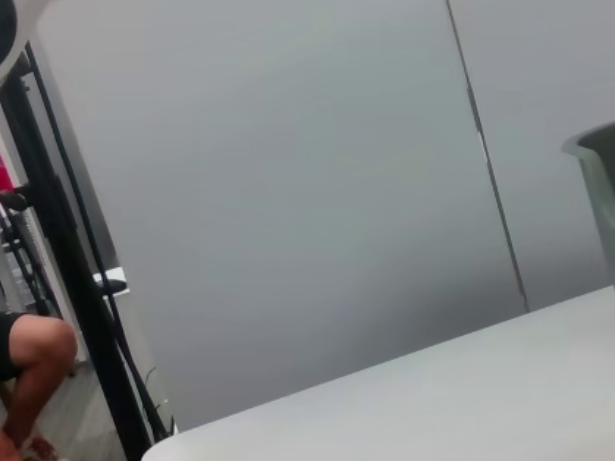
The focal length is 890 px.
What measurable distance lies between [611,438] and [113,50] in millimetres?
574

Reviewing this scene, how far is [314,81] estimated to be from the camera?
2.861 ft

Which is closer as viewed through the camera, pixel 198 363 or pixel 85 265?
pixel 198 363

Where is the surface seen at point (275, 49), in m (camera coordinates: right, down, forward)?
(-0.032, -0.178, 0.866)

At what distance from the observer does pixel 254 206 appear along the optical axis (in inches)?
35.55

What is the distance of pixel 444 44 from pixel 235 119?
8.61 inches

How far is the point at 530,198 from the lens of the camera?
0.893 m

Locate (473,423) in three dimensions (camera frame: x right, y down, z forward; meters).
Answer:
(0.122, 0.141, 0.656)

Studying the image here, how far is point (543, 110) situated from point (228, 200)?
0.329m

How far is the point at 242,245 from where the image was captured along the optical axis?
913 mm

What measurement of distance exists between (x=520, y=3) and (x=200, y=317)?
452 millimetres

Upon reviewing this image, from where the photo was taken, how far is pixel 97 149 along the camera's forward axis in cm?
89.5

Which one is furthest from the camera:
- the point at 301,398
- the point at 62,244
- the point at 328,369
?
the point at 62,244

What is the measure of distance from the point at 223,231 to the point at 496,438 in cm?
38.5

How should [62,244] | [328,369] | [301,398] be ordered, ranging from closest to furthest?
[301,398] → [328,369] → [62,244]

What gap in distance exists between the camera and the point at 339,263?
915mm

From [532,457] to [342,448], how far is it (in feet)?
0.505

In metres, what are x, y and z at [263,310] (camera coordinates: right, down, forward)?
(-0.046, 0.083, 0.929)

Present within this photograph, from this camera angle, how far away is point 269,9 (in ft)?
2.812

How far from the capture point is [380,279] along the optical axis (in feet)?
3.009

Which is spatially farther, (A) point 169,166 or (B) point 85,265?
(B) point 85,265

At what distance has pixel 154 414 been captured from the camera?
1228mm

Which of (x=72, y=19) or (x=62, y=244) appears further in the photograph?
(x=62, y=244)
